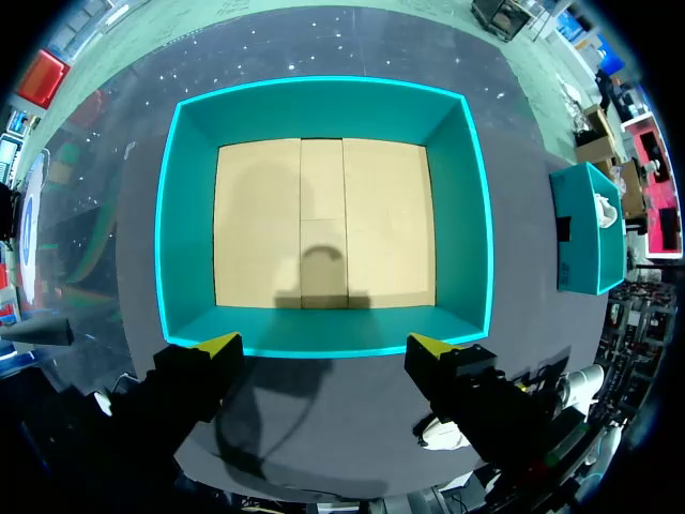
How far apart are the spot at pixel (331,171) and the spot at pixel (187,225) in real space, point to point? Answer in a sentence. Measured point to point, the spot at pixel (331,171) and the spot at pixel (187,225) are 8.8 in apart.
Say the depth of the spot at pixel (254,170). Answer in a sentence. Judging by eye, the spot at pixel (254,170) is 12.9 in from the camera.
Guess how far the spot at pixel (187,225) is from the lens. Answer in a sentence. The picture puts the spot at pixel (187,225) at a depth of 10.0 in.
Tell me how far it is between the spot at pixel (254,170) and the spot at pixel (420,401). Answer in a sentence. Going straight from the spot at pixel (254,170) to the spot at pixel (420,401) covers 20.0 in.
